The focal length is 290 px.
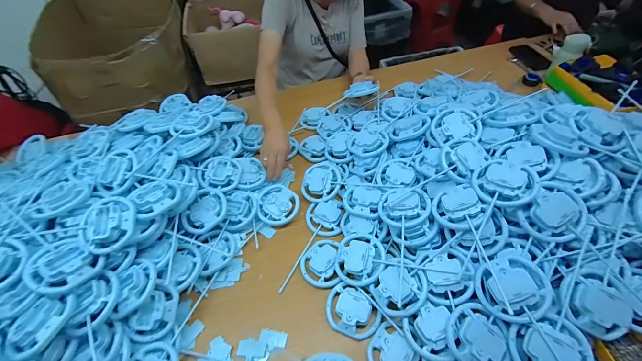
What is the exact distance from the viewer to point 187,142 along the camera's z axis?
2.346 ft

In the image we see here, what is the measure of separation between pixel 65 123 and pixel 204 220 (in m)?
1.144

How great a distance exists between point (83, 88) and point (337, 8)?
1.025m

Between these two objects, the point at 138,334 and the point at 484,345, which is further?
the point at 138,334

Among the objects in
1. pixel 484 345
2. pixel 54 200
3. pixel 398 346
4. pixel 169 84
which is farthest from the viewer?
pixel 169 84

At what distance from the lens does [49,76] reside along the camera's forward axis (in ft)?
3.549

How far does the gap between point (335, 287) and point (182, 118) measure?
0.566 meters

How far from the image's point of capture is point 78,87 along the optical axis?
1.114 metres

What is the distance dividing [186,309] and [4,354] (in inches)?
10.06

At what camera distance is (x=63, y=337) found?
0.481m

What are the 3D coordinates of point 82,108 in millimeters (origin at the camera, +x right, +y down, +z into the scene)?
(-972, -293, 1177)

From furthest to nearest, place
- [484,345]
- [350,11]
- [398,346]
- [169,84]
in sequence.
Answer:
[169,84] → [350,11] → [398,346] → [484,345]

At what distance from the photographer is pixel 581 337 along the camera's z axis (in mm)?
441

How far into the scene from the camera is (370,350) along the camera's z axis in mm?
516

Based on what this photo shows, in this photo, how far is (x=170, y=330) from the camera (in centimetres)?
54.0

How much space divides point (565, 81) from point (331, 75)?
2.626 ft

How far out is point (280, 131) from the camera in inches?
29.66

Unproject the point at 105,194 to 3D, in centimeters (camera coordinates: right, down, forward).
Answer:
(-46.5, 2.9, 62.2)

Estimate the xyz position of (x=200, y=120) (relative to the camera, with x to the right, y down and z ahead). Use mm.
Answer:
(-310, -154, 741)

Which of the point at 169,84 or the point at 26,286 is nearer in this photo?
the point at 26,286

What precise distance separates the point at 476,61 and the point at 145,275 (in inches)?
54.85

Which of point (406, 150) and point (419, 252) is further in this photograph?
point (406, 150)

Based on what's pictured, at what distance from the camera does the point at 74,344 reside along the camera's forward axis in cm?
48.5
